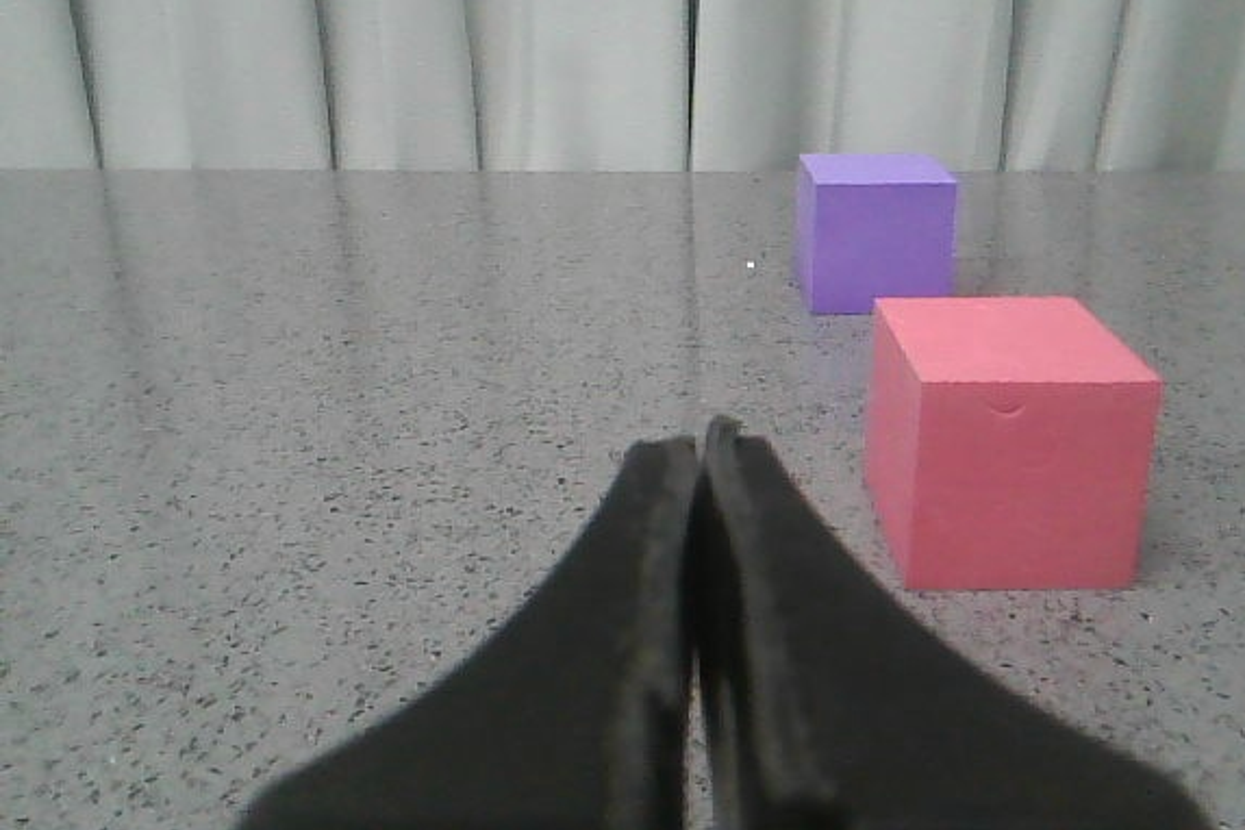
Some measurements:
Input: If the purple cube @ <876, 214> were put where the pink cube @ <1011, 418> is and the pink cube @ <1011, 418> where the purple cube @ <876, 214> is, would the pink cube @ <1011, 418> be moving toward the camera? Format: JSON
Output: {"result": "no"}
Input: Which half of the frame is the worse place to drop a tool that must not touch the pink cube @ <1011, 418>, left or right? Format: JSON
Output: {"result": "right"}
